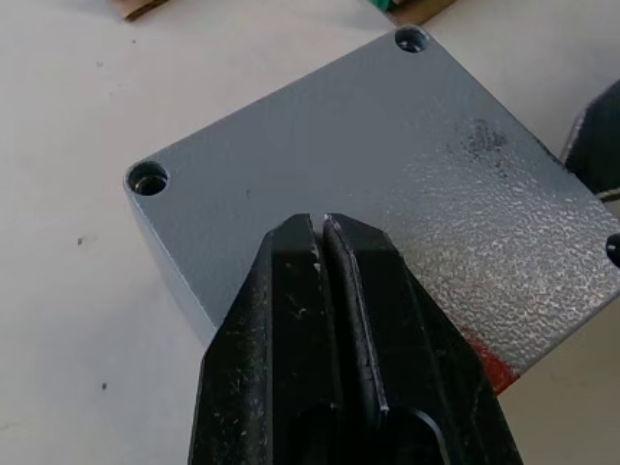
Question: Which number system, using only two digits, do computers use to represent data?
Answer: Binary

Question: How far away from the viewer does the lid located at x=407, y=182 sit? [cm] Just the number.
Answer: 11.8

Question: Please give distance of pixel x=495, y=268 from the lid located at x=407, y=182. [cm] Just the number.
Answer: 2.4

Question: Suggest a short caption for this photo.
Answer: Gripper over a grey box

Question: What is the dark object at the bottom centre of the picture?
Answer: It is the robot's black gripper, with its two fingers nearly closed.

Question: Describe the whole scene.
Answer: A black two-fingered gripper reaches in from the bottom of the view over a grey box with round recessed holes at its corners. The box sits at an angle on a pale, slightly marked surface, and light shines off its textured top. Parts of other objects show at the top and right edges, and a patch of red is visible beside the gripper.

